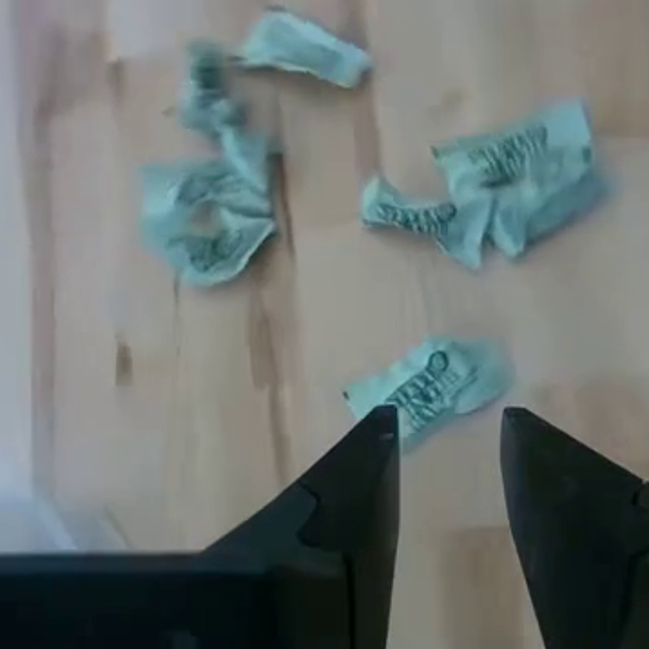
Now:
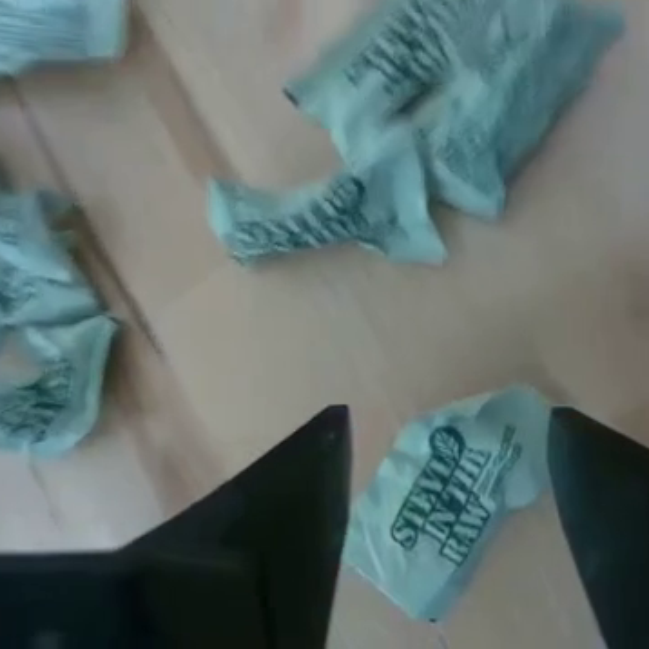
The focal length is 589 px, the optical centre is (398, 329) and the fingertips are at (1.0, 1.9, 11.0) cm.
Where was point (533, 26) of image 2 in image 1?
[571, 175]
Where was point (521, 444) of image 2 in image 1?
[478, 377]
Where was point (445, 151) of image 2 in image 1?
[503, 214]
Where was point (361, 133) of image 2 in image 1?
[465, 186]
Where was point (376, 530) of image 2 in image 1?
[377, 396]
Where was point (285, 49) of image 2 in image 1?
[440, 127]
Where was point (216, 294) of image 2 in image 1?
[342, 235]
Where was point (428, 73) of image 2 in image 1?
[511, 172]
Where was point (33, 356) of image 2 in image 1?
[220, 223]
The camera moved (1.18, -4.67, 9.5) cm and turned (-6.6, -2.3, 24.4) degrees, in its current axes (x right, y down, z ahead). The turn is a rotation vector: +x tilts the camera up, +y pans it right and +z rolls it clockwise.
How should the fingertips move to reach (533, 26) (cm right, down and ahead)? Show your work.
In image 1: (571, 175)
Lens distortion: small
With the camera's turn undone = (571, 175) rotated by (6.6, 2.3, -24.4) degrees = (506, 33)
Disparity in x = 506 - 533 = -27 px
Pixels from centre = 506 - 398 = 108 px
Depth = (focal length × move right - pixels from centre × move ahead) / disparity = (589 × 1.18 - 108 × 9.5) / (-27) = (695.02 - 1026) / (-27) = -330.98 / (-27) = 12.3 cm
Right of the camera = (x - centre x) × depth / focal length = (533 - 398) × 12.3 / 589 = 2.8 cm
Down from the camera = (y - centre y) × depth / focal length = (26 - 329) × 12.3 / 589 = -6.3 cm
From the fingertips = (right, down, depth) - fingertips = (2.8, -6.3, 12.3) - (1.0, 1.9, 11.0) = (1.8, -8.2, 1.3) cm
Would closing now pinch that exact spot? no
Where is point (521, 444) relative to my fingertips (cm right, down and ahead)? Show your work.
In image 1: (478, 377)
Lens distortion: small
With the camera's turn undone = (478, 377) rotated by (6.6, 2.3, -24.4) degrees = (500, 269)
Disparity in y = 269 - 444 = -175 px
Pixels from centre = 269 - 329 = -60 px
Depth = (focal length × move down - pixels from centre × move ahead) / disparity = (589 × (-4.67) - (-60) × 9.5) / (-175) = (-2750.63 - (-570)) / (-175) = -2180.63 / (-175) = 12.5 cm
Right of the camera = (x - centre x) × depth / focal length = (521 - 398) × 12.5 / 589 = 2.6 cm
Down from the camera = (y - centre y) × depth / focal length = (444 - 329) × 12.5 / 589 = 2.4 cm
From the fingertips = (right, down, depth) - fingertips = (2.6, 2.4, 12.5) - (1.0, 1.9, 11.0) = (1.6, 0.5, 1.5) cm
Would closing now pinch that exact spot? maybe
